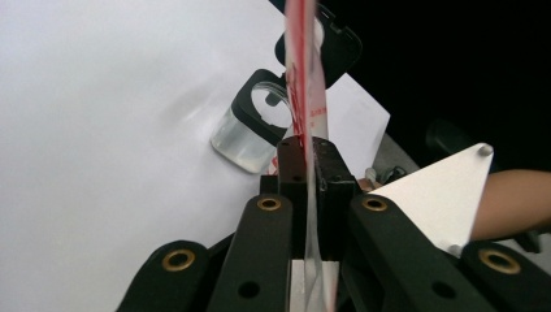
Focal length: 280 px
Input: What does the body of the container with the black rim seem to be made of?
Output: It seems to be made of clear plastic or glass.
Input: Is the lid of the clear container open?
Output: Yes, the lid is open.
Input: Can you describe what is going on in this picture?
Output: A black gripper is holding a thin plastic item with red markings, seen nearly edge-on. Behind it, a clear container with a black rim and an open black lid is on a white surface. The background at the upper right is very dark, and part of a person's arm shows at the right.
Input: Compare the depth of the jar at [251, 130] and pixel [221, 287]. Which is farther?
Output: jar at [251, 130]
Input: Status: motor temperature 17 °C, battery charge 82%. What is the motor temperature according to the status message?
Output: The motor temperature is 17 °C.
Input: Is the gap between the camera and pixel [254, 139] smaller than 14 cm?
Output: no
